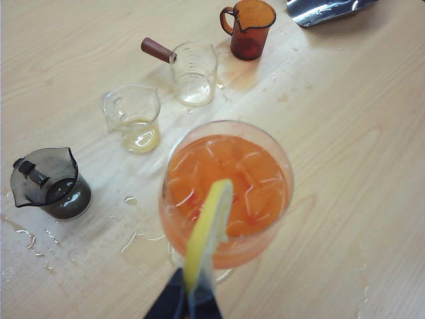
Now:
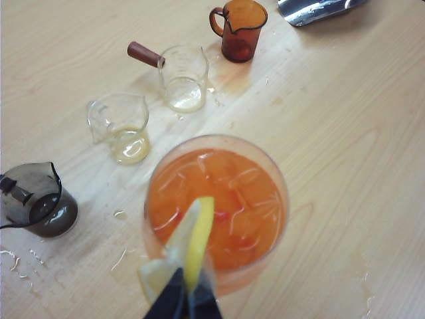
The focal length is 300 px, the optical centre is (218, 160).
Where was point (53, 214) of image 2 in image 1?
[68, 197]
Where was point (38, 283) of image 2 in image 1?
[53, 261]
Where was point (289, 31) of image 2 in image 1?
[296, 31]
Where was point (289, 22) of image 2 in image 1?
[297, 23]
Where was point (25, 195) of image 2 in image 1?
[42, 178]
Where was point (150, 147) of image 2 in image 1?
[160, 138]
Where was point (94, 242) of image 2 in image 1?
[106, 225]
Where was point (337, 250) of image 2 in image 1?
[336, 240]
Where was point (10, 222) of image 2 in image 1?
[28, 201]
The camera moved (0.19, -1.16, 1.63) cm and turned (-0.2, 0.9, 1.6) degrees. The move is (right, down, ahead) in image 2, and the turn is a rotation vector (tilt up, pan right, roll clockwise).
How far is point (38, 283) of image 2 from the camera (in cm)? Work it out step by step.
Match in image 1: (53, 261)
Lens distortion: small
Without the rotation = (53, 261) rotated by (0.2, -0.9, -1.6) degrees = (50, 265)
Parallax in y = 265 - 283 = -18 px
Pixels from centre = 265 - 160 = 105 px
Depth = (focal length * move down - pixels from centre * move ahead) / parallax = (300 * (-1.16) - 105 * 1.63) / (-18) = (-348 - 171.15) / (-18) = -519.15 / (-18) = 28.8 cm
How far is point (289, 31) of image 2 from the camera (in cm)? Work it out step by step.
Match in image 1: (296, 31)
Lens distortion: small
Without the rotation = (296, 31) rotated by (0.2, -0.9, -1.6) degrees = (287, 28)
Parallax in y = 28 - 31 = -3 px, too small to triangulate
Estimated depth: about 47.9 cm
